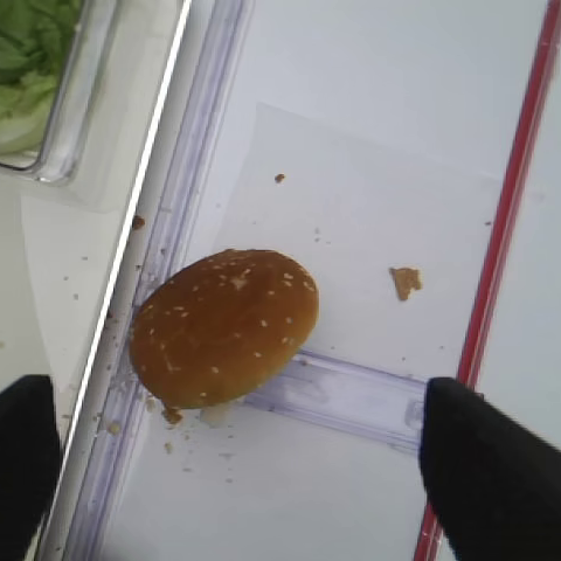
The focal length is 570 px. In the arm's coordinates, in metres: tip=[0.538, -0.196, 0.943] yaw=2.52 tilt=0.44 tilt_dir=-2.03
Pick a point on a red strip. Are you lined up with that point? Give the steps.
Red strip: at (524, 125)
Going straight down, the gripper lands at: (257, 364)
Error right in the picture ≈ 0.136 m
Error up in the picture ≈ 0.117 m
Picture right, in the arm's axes = (cos(yaw), sin(yaw)) = (cos(2.52), sin(2.52)) = (-0.813, 0.582)
Picture up, in the arm's axes = (-sin(yaw), cos(yaw)) = (-0.582, -0.813)
Move = error right × picture right + error up × picture up = 0.136 × (-0.813, 0.582) + 0.117 × (-0.582, -0.813) = (-0.179, -0.016) m
Goal = tip + move = (0.538, -0.196) + (-0.179, -0.016) = (0.359, -0.212) m
Distance to move = √((-0.179)² + (-0.016)²) = 0.180 m
Lined up (within 0.02 m)? 0.180 ≥ 0.02, so no
